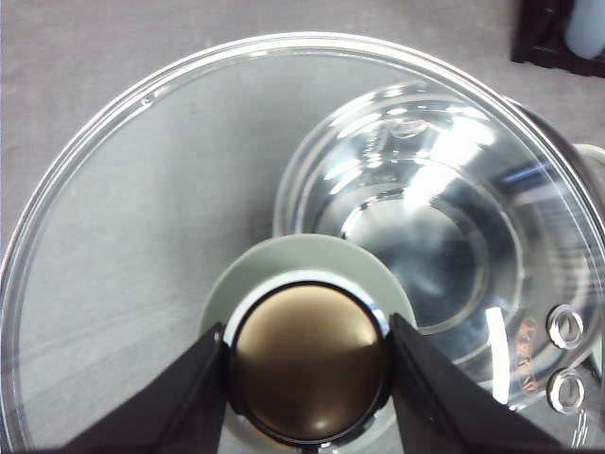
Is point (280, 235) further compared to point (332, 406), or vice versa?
point (280, 235)

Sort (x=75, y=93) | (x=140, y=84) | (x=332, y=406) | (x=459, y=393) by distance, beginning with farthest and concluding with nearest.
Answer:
1. (x=75, y=93)
2. (x=140, y=84)
3. (x=332, y=406)
4. (x=459, y=393)

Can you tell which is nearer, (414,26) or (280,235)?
(280,235)

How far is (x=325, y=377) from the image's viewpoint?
10.7cm

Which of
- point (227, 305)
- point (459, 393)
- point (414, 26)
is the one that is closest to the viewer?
point (459, 393)

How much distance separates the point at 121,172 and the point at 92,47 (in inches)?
6.79

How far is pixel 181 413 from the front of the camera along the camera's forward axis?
8.1cm

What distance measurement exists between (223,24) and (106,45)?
0.14 meters

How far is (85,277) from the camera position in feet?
1.41

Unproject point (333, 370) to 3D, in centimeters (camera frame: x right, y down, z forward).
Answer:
(0.5, 3.6, 10.7)

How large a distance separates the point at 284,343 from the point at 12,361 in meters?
0.12

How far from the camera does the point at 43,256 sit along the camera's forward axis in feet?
1.43

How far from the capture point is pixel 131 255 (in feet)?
1.44

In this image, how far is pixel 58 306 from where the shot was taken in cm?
42.2

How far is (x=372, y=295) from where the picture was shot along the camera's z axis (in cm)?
12.8

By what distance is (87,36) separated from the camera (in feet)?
1.71

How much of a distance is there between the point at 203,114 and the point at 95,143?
33.9 cm

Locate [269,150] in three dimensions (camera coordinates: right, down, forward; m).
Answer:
(-0.050, -0.084, 0.475)

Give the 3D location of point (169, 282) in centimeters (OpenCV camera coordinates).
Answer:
(-14.5, 5.6, 43.1)

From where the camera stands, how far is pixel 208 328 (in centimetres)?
12.8

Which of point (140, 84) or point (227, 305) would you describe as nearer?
point (227, 305)

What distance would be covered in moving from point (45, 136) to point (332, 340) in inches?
19.46

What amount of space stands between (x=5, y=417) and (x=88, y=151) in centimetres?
10.3
